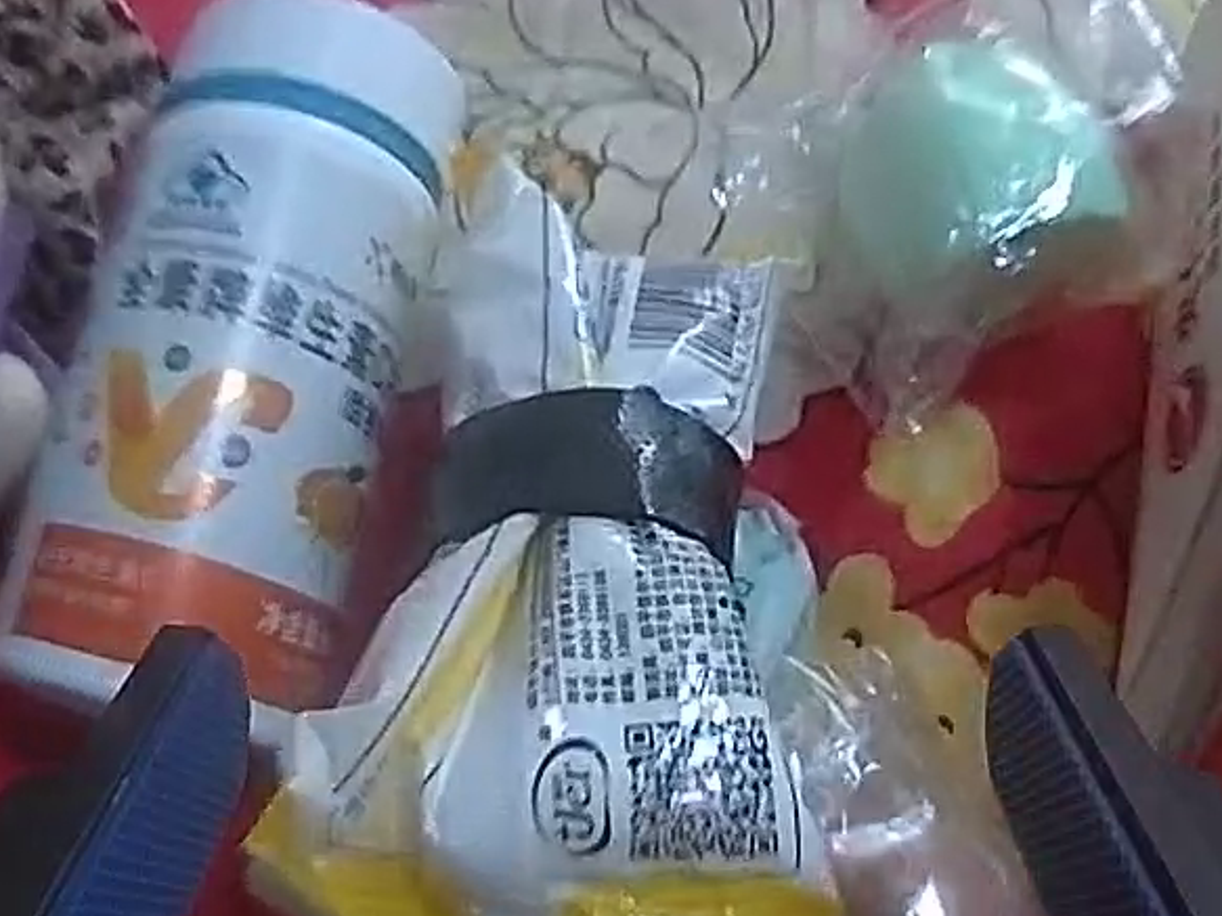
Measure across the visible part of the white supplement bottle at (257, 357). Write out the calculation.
True span ≈ 4.4 cm
Edges: (88, 320), (392, 388)
Span in pixels = √((392 - 88)² + (388 - 320)²) = 312 px
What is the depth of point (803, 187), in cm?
21.7
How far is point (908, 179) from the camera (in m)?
0.179
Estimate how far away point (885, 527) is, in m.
0.191
